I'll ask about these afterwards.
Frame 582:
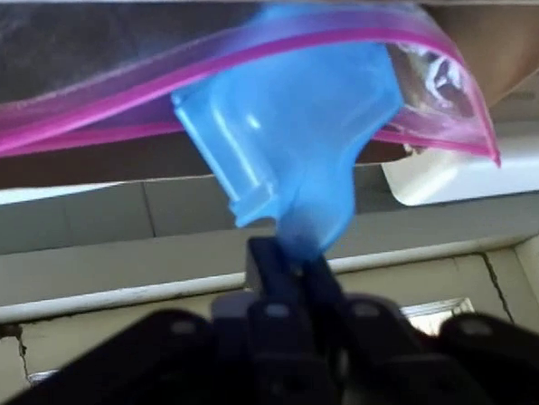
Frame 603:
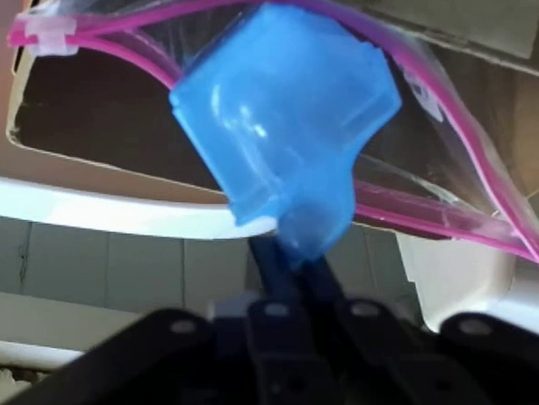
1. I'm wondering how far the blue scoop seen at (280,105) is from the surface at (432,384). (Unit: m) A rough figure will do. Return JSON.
{"answer_m": 0.08}
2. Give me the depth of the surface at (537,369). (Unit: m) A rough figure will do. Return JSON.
{"answer_m": 0.12}
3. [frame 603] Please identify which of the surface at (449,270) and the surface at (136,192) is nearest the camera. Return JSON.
{"answer": "surface at (136,192)"}
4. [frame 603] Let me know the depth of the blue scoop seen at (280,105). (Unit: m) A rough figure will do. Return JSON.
{"answer_m": 0.16}
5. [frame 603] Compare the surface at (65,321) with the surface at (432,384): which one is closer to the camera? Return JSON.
{"answer": "surface at (432,384)"}
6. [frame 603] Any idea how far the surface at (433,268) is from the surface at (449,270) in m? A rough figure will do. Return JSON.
{"answer_m": 0.02}
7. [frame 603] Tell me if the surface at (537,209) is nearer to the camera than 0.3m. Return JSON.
{"answer": false}
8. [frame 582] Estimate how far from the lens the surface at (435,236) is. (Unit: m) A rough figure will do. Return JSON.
{"answer_m": 0.73}
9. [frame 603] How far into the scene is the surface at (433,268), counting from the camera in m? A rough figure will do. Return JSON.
{"answer_m": 0.54}
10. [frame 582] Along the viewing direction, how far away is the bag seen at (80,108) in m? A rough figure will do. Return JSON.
{"answer_m": 0.16}
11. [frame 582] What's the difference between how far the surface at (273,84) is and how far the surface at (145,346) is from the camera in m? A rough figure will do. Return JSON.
{"answer_m": 0.05}
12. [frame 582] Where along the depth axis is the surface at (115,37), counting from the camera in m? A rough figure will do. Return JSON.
{"answer_m": 0.17}
